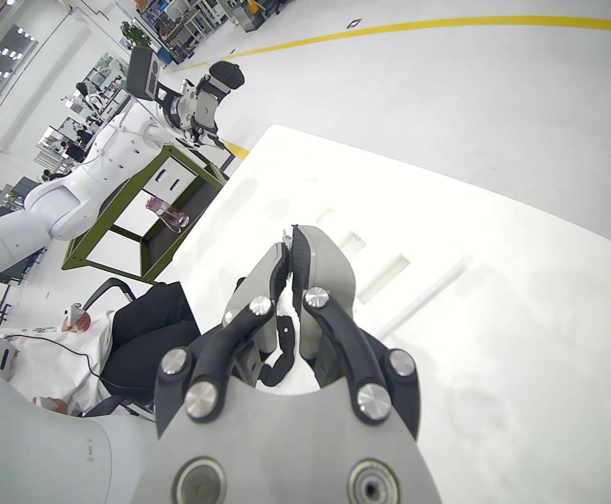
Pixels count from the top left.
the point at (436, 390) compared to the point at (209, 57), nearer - the point at (436, 390)
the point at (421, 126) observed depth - 116.0 cm
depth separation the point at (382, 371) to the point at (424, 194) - 32.5 cm
